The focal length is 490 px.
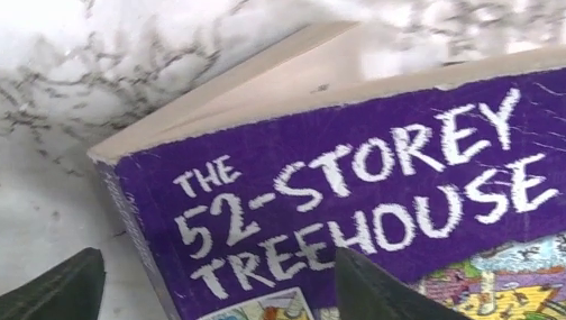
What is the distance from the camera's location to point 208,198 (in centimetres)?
14.3

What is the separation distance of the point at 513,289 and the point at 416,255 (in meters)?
0.034

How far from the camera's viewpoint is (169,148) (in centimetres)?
14.4

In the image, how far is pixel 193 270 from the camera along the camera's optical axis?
149mm

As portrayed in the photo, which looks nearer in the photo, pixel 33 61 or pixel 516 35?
pixel 33 61

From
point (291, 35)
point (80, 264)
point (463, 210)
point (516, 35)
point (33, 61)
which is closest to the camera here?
point (80, 264)

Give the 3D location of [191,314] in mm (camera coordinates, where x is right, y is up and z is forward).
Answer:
(-30, -51, 156)

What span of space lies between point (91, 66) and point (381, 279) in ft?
0.420

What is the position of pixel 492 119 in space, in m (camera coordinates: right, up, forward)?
(0.053, 0.010, 0.130)

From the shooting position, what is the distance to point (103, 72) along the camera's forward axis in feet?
0.587

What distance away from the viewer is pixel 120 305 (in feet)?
0.654

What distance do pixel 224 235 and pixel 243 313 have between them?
0.031 m

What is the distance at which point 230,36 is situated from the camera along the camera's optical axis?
0.211 m

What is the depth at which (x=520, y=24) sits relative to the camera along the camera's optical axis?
13.91 inches

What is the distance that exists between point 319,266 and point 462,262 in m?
0.042

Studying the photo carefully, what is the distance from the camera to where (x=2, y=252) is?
0.166 metres

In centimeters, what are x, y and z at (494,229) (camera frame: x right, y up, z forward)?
(6.1, -2.0, 14.4)

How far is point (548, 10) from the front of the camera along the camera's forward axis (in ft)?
1.227

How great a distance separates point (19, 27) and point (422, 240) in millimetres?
147

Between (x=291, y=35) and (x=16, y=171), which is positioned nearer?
(x=16, y=171)

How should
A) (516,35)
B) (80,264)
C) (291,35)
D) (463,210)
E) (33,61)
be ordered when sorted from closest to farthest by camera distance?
(80,264), (463,210), (33,61), (291,35), (516,35)

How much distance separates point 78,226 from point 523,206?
15.3 cm
